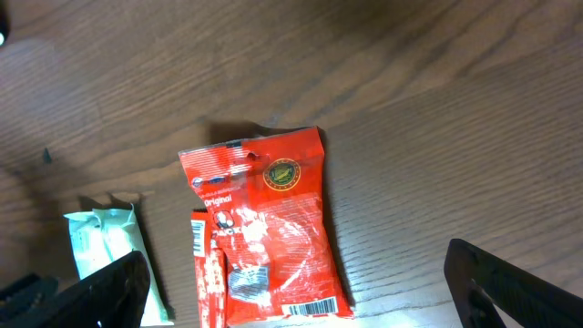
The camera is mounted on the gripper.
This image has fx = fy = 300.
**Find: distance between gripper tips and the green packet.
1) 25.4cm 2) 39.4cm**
1) 25.4cm

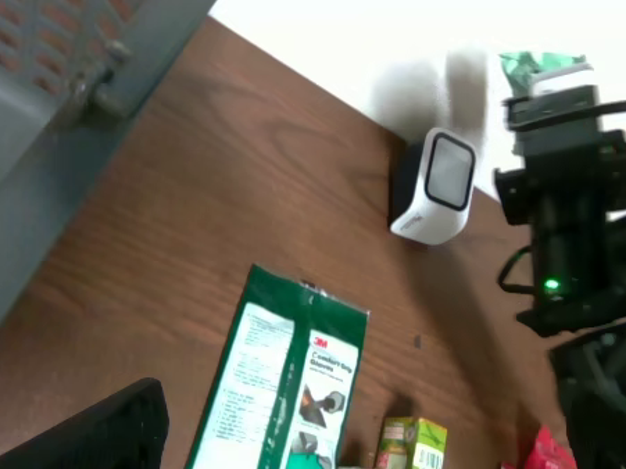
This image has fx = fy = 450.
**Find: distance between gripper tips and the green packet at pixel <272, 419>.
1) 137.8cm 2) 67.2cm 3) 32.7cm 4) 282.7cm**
3) 32.7cm

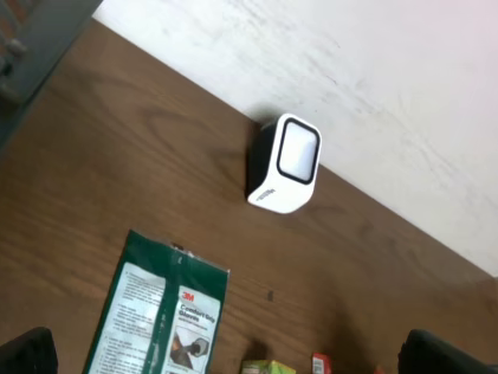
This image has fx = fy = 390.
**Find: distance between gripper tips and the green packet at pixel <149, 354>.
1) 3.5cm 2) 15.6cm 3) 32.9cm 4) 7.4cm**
3) 32.9cm

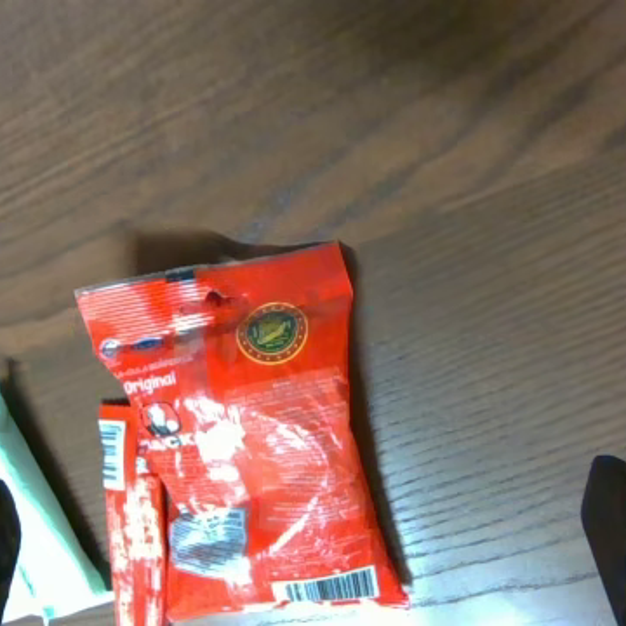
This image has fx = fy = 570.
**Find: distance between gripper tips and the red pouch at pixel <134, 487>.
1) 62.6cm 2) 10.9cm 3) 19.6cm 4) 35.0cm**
3) 19.6cm

